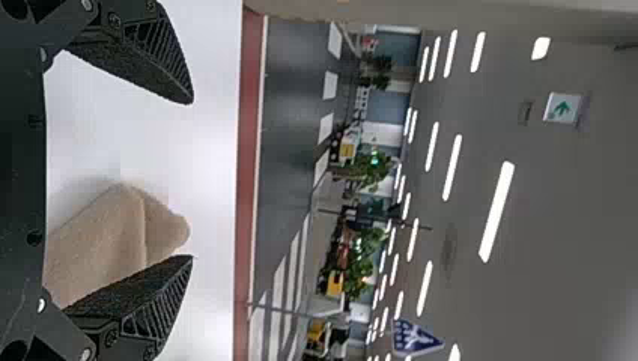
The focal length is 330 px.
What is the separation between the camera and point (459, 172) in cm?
577.6

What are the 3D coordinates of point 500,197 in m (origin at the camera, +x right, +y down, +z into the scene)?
(2.176, 0.225, 3.894)

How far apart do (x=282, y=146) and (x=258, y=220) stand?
3.288ft

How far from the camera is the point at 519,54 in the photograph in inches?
155.71

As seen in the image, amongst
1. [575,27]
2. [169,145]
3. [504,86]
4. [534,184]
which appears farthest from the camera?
[504,86]

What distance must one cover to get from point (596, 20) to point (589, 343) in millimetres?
2072

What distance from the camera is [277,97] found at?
11.482ft

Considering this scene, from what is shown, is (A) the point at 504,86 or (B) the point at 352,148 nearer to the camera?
(A) the point at 504,86

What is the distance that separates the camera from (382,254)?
45.961 feet

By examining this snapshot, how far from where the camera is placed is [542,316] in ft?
9.044

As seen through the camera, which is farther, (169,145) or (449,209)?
(449,209)

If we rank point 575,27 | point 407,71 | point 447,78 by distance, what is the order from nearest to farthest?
point 575,27, point 447,78, point 407,71

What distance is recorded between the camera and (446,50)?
27.455 feet

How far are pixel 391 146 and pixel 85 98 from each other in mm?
14664

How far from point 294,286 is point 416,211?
4658 mm

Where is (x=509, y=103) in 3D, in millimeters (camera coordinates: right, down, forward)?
(2377, -952, 4044)

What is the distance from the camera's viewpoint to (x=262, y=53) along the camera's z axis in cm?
286.1

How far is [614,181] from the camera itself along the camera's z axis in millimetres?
2173

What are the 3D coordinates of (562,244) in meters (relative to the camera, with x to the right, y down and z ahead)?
(1.983, 0.534, 2.634)

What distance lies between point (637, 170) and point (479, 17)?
1.373 m

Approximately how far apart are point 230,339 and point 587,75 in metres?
3.259

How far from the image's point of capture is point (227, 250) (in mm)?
597

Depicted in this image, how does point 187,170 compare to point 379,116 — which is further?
point 379,116
